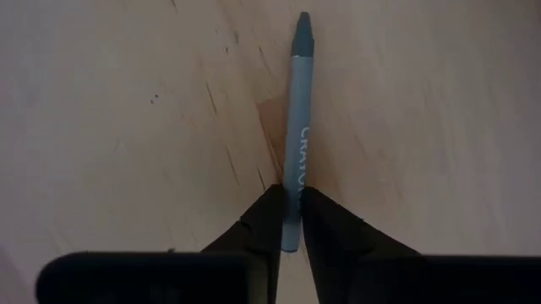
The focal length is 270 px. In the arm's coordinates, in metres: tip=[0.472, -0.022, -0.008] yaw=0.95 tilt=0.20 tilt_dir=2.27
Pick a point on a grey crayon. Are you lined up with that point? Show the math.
Grey crayon: at (297, 134)
Where the gripper would land: (296, 200)
Offset right in the image ≈ -0.001 m
Offset up in the image ≈ 0.027 m
Image right, in the arm's axes = (cos(yaw), sin(yaw)) = (cos(0.95), sin(0.95)) = (0.582, 0.813)
Image up, in the arm's axes = (-sin(yaw), cos(yaw)) = (-0.813, 0.582)
Move = offset right * image right + offset up * image up = -0.001 * (0.582, 0.813) + 0.027 * (-0.813, 0.582) = (-0.023, 0.015) m
New position = tip + move = (0.472, -0.022) + (-0.023, 0.015) = (0.449, -0.007) m
Length of the move = sqrt((-0.023)^2 + 0.015^2) = 0.027 m
Lined up (within 0.02 m)? 0.027 >= 0.02, so no
